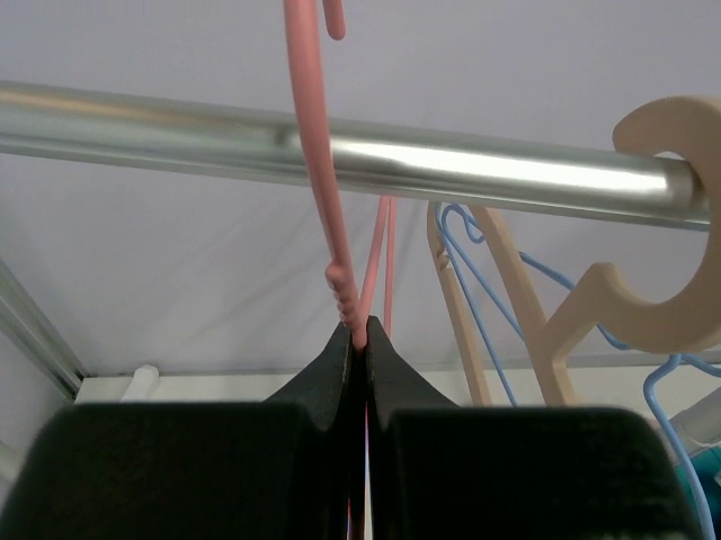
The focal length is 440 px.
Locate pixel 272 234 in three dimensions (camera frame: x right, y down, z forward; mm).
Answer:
(-98, -41, 466)

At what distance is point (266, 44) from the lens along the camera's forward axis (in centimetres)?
32.9

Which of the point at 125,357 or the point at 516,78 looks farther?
the point at 125,357

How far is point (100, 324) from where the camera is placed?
0.560 m

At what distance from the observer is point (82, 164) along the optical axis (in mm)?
387

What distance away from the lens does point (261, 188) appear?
0.421 meters

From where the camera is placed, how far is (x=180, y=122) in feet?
0.365

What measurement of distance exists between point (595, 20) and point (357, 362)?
0.357 m

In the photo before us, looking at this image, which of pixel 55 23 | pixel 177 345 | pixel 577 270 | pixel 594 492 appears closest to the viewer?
pixel 594 492

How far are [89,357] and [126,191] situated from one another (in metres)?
0.321

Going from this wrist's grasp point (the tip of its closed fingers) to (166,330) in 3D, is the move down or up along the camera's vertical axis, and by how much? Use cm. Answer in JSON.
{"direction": "down", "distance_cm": 5.7}

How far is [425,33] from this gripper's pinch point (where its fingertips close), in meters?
0.274

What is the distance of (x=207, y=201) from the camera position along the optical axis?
16.85 inches

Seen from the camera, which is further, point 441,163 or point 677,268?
point 677,268

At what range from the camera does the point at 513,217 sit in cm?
47.5

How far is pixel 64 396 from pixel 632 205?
734mm

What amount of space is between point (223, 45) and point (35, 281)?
0.363m

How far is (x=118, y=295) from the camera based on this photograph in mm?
520

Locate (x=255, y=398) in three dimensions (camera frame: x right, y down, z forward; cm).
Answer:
(-15.8, 18.2, 63.6)

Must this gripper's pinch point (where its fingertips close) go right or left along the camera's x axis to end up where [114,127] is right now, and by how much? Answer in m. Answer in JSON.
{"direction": "left", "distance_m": 0.062}

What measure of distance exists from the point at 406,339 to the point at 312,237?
243mm

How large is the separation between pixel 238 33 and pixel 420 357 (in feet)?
1.663

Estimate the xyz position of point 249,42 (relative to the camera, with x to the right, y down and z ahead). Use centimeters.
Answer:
(-8.6, -17.4, 32.7)

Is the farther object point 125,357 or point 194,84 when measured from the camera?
point 125,357

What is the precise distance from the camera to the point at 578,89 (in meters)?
0.372

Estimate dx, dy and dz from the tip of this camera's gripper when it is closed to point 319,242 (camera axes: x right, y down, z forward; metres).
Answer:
(-0.047, -0.052, 0.331)

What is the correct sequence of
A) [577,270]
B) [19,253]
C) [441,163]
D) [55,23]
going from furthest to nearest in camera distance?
1. [577,270]
2. [19,253]
3. [55,23]
4. [441,163]
